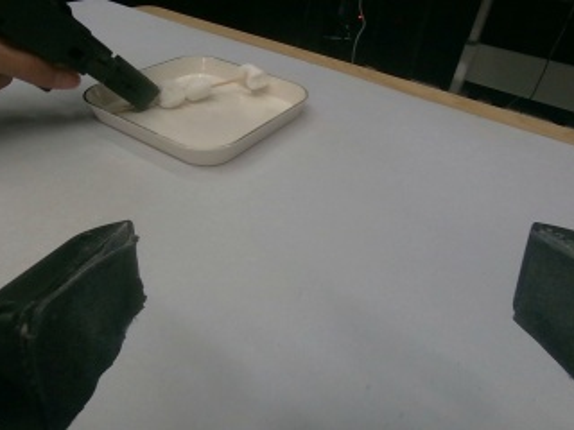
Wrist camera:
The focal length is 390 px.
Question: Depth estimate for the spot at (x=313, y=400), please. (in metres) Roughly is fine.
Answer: approximately 0.16 metres

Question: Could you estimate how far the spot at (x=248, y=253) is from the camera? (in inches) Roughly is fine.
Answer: approximately 9 inches

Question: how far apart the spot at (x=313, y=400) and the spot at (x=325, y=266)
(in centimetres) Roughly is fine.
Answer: approximately 8 centimetres

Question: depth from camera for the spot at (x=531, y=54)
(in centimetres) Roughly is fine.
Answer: approximately 145 centimetres

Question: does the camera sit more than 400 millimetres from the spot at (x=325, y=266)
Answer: no

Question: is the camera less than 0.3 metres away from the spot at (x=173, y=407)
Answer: yes

